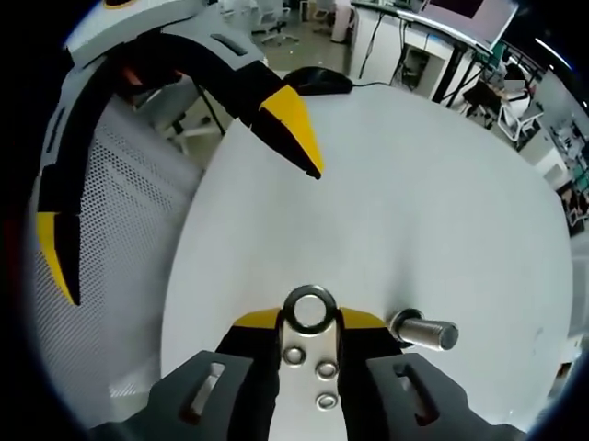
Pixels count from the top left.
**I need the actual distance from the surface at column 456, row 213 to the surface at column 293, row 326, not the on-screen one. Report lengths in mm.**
213 mm

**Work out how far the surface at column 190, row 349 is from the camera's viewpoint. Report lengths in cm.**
12.9 cm

